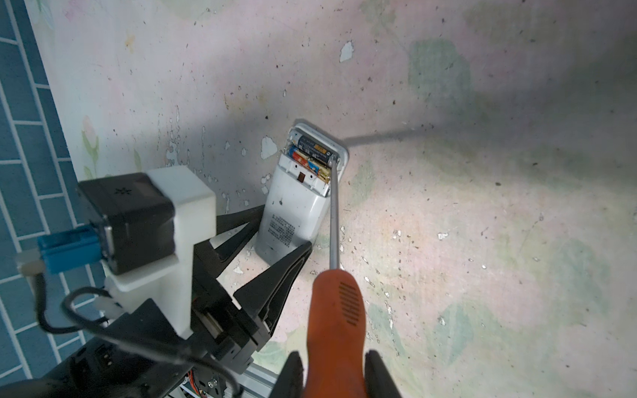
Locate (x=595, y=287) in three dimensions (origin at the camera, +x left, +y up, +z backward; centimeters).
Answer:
(-15.6, -4.6, -13.2)

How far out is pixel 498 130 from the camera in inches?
5.76

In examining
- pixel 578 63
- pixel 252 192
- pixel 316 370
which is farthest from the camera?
pixel 252 192

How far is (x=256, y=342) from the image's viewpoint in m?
0.18

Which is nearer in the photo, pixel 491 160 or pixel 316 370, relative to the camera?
pixel 316 370

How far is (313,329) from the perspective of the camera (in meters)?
0.08

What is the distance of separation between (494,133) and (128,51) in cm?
39.7

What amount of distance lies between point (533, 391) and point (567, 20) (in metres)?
0.21

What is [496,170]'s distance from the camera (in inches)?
5.87

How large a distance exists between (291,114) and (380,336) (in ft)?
0.64

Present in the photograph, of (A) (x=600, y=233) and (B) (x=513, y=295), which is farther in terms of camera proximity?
(B) (x=513, y=295)

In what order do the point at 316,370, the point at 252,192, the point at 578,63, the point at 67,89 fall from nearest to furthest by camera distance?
the point at 316,370 → the point at 578,63 → the point at 252,192 → the point at 67,89

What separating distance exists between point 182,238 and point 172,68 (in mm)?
242

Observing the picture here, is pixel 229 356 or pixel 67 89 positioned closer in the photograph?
pixel 229 356

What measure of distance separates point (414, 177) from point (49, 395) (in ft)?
0.74

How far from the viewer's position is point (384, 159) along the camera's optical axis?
0.18 meters

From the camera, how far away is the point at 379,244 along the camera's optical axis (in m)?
0.20

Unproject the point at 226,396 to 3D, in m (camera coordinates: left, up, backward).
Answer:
(0.136, -0.276, -0.365)

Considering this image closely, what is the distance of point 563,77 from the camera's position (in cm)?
12.9

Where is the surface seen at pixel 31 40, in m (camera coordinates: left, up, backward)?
(0.506, 0.261, -0.501)

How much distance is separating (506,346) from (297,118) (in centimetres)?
22.0

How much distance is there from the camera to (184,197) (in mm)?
121

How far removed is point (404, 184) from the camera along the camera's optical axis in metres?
0.18
